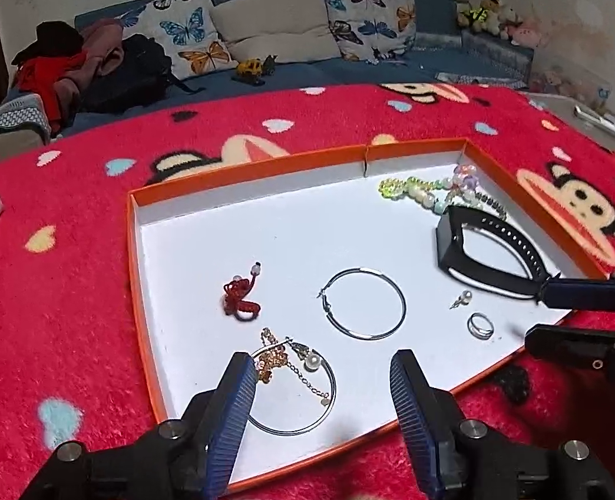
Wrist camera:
What's the depth of point [408, 403] in this frame?
Options: 9 cm | 19 cm | 13 cm
Answer: 9 cm
Say which is more distant from the camera: point [405, 60] or point [321, 414].
Options: point [405, 60] | point [321, 414]
Answer: point [405, 60]
Please determine whether point [92, 434] is closer to the camera than point [310, 134].
Options: Yes | No
Answer: Yes
In terms of depth, which comes first from the camera: point [78, 288] or point [417, 245]?
Options: point [417, 245] | point [78, 288]
Answer: point [78, 288]
Any idea how far point [408, 403] is from point [321, 414]?
Options: 8 cm | 4 cm
Answer: 8 cm
Based on this photo, what's the distance between point [92, 434] and point [405, 60]?
Options: 107 cm | 199 cm
Answer: 199 cm
